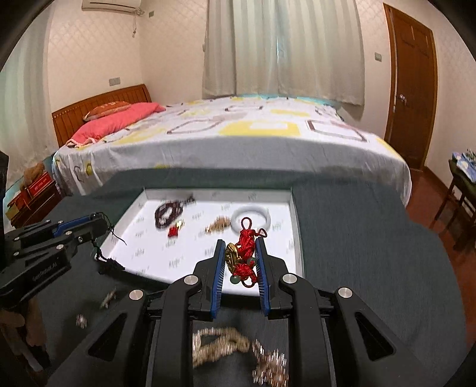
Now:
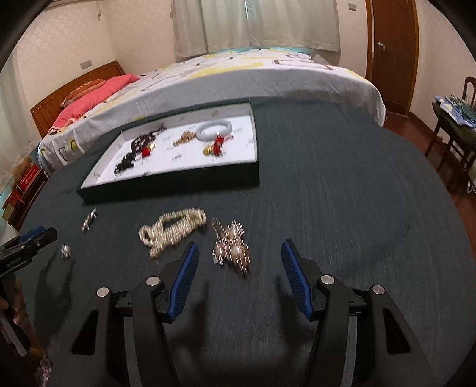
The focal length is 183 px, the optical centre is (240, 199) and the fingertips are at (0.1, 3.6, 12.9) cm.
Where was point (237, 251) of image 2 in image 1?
[278, 379]
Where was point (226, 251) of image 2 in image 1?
[267, 375]
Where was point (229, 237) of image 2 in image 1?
[272, 366]
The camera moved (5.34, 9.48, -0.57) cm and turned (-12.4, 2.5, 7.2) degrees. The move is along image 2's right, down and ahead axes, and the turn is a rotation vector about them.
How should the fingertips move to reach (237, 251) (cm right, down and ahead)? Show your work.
Match in image 1: (278, 379)
Lens distortion: too large to triangulate
Depth by eye ≈ 14.6 cm
Right of the camera ≈ -0.3 cm
Down from the camera ≈ 4.3 cm
Offset = (right, down, depth) − fingertips = (-0.3, 4.3, 14.6) − (0.1, 3.6, 12.9) = (-0.4, 0.7, 1.7) cm
If I closed now, would that point be between the fingertips? maybe
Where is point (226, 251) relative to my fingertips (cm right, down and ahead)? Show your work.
Match in image 1: (267, 375)
Lens distortion: too large to triangulate
Depth by eye ≈ 15.6 cm
Right of the camera ≈ -1.3 cm
Down from the camera ≈ 4.6 cm
Offset = (right, down, depth) − fingertips = (-1.3, 4.6, 15.6) − (0.1, 3.6, 12.9) = (-1.4, 1.0, 2.7) cm
If I closed now, would that point be between the fingertips? no
